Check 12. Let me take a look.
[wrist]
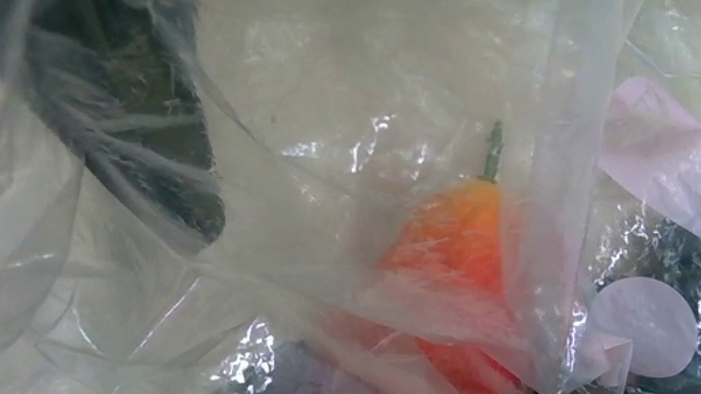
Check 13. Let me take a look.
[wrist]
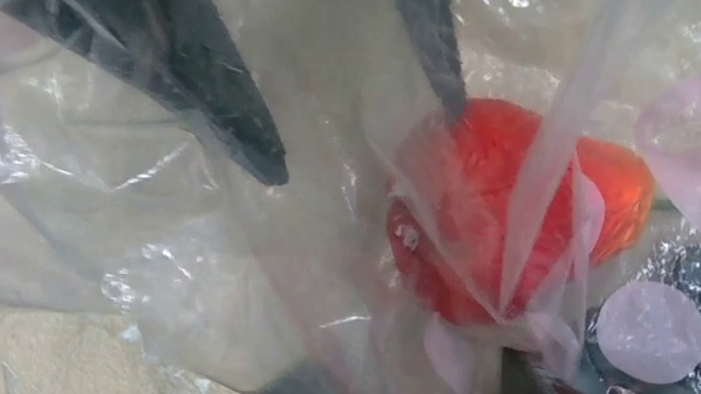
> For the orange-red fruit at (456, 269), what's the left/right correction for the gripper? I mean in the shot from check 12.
Right 8 millimetres
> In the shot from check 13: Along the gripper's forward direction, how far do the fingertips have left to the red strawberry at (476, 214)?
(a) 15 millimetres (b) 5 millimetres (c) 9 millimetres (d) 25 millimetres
(d) 25 millimetres
